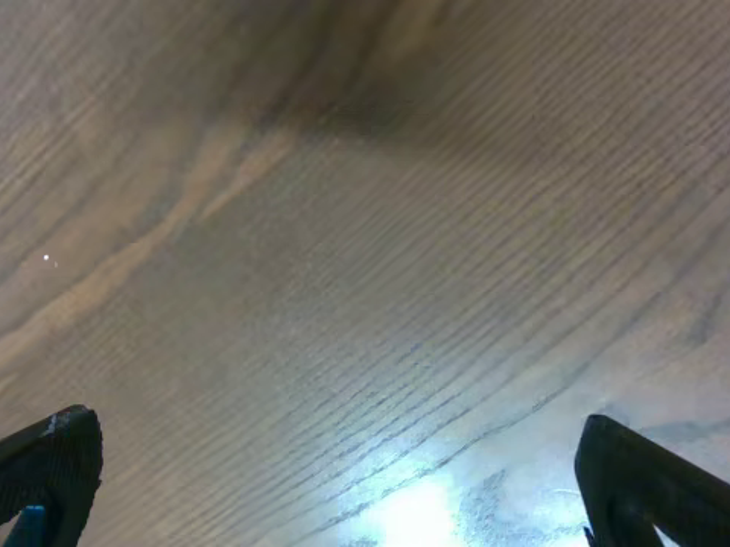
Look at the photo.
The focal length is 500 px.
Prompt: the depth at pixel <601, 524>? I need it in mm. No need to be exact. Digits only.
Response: 90

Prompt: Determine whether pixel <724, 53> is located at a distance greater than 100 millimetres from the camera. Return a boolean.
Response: True

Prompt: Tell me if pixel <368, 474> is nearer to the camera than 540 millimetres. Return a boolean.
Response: True

